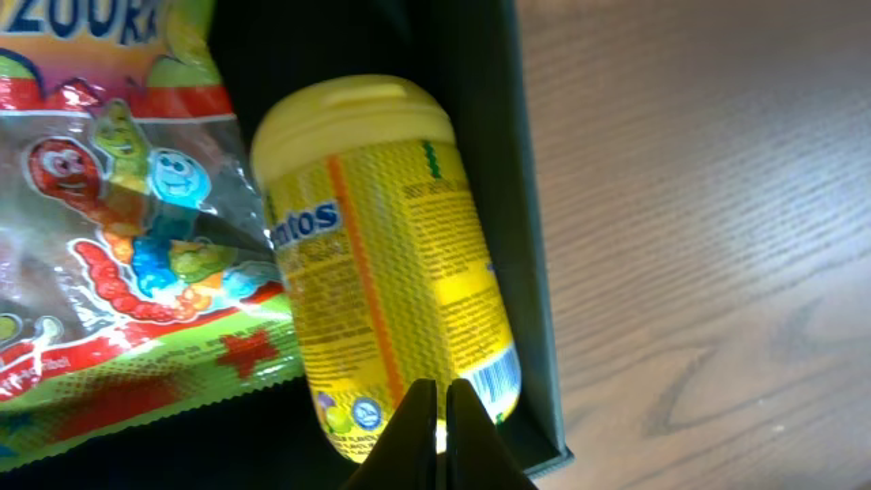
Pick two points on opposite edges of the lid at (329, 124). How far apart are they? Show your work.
True size ≈ 4.3 cm
Edges: (254, 141), (436, 102)
Size in pixels = sqrt((436 - 254)^2 + (141 - 102)^2) = 186 px
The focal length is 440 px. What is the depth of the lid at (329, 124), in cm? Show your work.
Depth = focal length * true size / size in pixels = 440 * 4.3 / 186 = 10.2 cm
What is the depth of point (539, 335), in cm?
10.8
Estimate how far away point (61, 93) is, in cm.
11.7
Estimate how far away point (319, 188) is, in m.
0.094
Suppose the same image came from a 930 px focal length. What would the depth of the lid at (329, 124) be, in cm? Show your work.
Depth = focal length * true size / size in pixels = 930 * 4.3 / 186 = 21.5 cm
